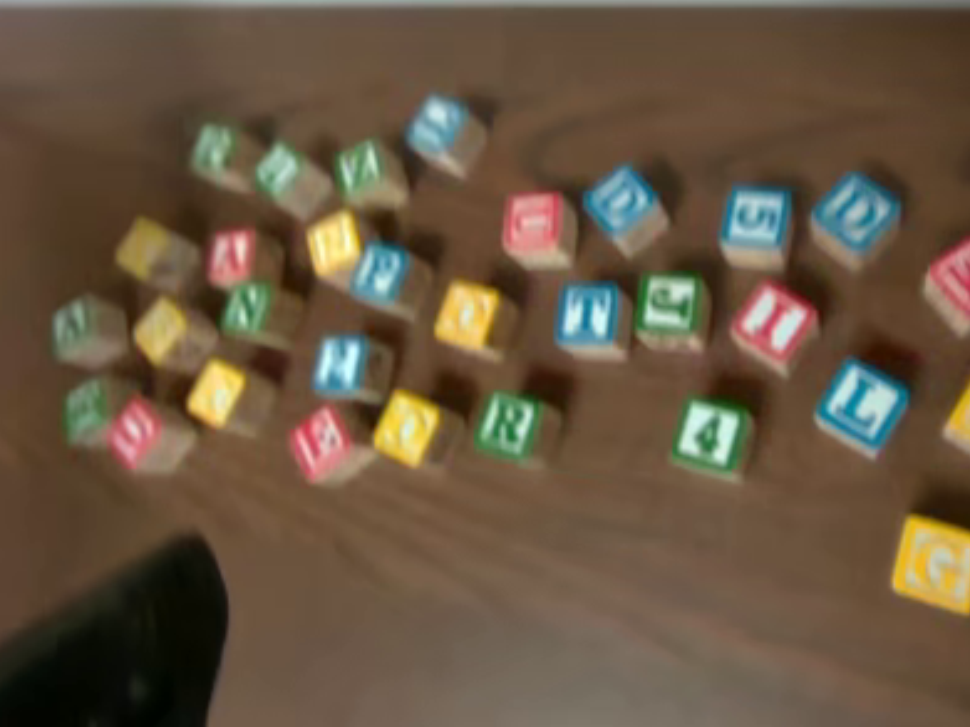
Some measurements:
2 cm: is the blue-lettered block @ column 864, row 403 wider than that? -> Yes.
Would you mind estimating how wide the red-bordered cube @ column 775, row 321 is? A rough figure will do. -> 3 cm.
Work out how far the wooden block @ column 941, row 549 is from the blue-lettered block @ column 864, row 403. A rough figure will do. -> 6 cm.
